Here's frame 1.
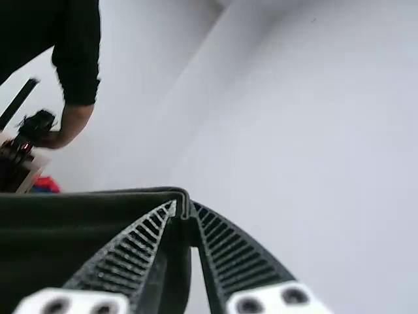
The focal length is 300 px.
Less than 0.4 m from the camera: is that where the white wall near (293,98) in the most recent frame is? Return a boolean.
False
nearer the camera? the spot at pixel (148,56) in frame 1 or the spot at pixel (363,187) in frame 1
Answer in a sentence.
The spot at pixel (363,187) in frame 1 is nearer.
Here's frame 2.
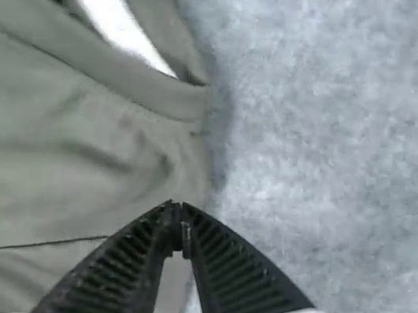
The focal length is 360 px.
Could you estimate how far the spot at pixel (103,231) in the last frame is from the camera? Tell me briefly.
0.16 m, roughly.
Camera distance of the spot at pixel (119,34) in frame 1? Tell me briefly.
1.75 m.
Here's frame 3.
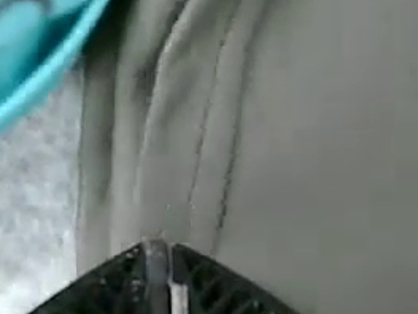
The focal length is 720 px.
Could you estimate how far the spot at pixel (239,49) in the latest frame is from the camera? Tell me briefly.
Estimated at 0.14 m.
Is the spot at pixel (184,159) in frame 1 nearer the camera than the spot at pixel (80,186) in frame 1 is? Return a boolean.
True
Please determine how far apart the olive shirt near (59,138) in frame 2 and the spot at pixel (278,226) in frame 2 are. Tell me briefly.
Best guess: 0.10 m.
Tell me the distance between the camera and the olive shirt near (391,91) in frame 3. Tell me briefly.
Maybe 0.14 m.
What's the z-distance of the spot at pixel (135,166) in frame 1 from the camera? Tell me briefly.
Looks like 1.47 m.
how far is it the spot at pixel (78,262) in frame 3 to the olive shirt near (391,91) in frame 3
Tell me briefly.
About 0.07 m apart.
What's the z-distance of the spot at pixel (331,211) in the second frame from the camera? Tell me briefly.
0.16 m, roughly.
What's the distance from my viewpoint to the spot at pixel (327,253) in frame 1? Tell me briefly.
Close to 0.59 m.
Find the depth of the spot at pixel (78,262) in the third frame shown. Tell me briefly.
Roughly 0.15 m.
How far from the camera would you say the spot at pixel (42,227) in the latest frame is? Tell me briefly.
Approximately 0.15 m.
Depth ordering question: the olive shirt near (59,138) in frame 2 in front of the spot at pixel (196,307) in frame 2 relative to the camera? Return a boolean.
True
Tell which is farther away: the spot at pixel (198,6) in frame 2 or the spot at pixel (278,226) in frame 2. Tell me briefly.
Probably the spot at pixel (278,226) in frame 2.
